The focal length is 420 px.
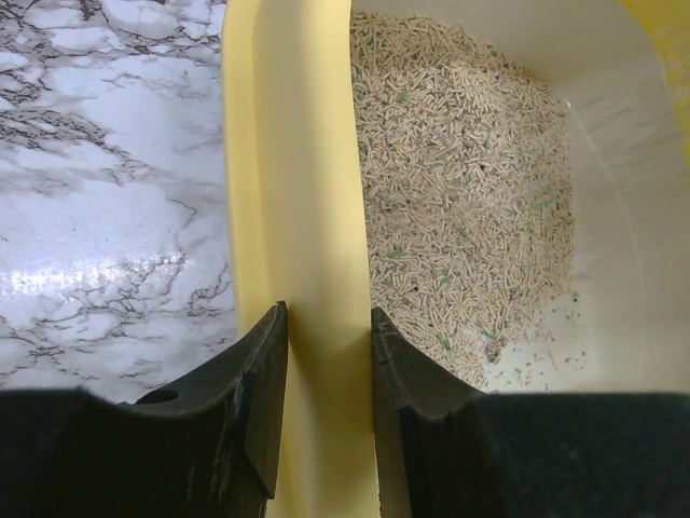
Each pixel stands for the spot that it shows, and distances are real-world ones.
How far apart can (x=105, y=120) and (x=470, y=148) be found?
8.52 inches

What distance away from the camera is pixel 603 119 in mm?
287

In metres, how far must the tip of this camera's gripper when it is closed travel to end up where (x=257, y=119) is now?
0.080

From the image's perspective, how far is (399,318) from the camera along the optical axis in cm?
26.2

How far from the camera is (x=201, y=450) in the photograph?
64 mm

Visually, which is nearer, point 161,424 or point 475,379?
point 161,424

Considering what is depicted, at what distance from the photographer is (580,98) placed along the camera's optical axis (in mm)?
294

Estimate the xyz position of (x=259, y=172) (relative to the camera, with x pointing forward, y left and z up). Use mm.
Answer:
(161, 34, 35)

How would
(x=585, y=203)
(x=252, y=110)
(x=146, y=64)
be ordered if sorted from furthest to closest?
(x=585, y=203) > (x=146, y=64) > (x=252, y=110)

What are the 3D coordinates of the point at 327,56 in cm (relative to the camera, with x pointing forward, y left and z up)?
(12.1, 0.6, 6.0)

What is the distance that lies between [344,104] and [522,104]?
219 mm

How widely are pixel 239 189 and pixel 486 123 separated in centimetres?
18.7

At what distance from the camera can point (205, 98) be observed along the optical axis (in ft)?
0.814

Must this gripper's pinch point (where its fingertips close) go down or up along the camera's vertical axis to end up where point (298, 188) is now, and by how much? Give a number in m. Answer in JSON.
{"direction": "up", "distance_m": 0.042}

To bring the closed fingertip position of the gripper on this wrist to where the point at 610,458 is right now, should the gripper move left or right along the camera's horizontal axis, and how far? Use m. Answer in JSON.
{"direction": "right", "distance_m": 0.026}

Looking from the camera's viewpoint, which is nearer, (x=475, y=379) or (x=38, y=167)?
(x=38, y=167)

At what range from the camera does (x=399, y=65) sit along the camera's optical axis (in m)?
0.253

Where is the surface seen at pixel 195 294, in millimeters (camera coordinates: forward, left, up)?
(236, 85, -17)

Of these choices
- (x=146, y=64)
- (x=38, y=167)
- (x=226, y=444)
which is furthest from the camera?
(x=146, y=64)

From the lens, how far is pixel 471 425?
0.040 meters

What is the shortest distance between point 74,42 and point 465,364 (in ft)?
0.980

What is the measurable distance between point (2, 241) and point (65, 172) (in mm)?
45

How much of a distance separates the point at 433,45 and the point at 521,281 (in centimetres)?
16.4

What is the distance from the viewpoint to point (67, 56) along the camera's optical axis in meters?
0.226

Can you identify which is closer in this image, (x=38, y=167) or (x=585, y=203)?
(x=38, y=167)

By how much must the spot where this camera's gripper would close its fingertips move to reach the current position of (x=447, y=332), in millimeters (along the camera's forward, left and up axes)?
(126, -71, -26)

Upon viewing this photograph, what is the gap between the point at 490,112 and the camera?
10.94 inches
